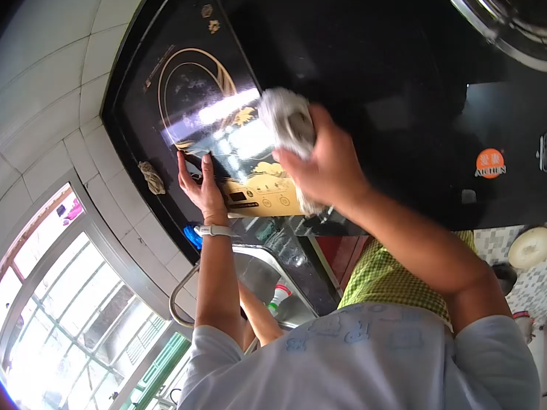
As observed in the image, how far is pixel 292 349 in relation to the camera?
0.219 m

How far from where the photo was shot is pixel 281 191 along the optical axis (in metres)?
0.340

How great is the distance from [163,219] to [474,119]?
1053 mm

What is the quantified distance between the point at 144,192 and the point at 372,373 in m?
0.871

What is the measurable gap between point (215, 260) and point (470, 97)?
70.6 cm

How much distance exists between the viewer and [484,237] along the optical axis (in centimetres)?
85.9

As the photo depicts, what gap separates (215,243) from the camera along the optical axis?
1.307 feet

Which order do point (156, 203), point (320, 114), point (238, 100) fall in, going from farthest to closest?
1. point (156, 203)
2. point (238, 100)
3. point (320, 114)

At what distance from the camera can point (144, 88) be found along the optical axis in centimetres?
37.9

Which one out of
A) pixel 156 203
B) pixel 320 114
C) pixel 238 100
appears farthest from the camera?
pixel 156 203

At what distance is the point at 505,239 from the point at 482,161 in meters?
1.240

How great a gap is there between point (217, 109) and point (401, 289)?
42.8cm

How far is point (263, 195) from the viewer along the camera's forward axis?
1.203ft

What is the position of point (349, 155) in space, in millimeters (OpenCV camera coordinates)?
(77, -51, 219)

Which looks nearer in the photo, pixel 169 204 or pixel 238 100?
pixel 238 100

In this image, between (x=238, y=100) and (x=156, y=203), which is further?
(x=156, y=203)

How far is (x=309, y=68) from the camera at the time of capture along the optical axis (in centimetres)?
83.6

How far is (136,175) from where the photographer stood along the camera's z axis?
0.737m

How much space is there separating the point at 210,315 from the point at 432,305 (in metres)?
0.371

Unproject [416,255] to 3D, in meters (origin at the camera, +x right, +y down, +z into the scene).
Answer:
(0.156, 0.057, 0.210)

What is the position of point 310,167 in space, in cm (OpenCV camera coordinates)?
(3.7, -3.8, 22.9)

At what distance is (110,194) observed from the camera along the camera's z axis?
0.660m
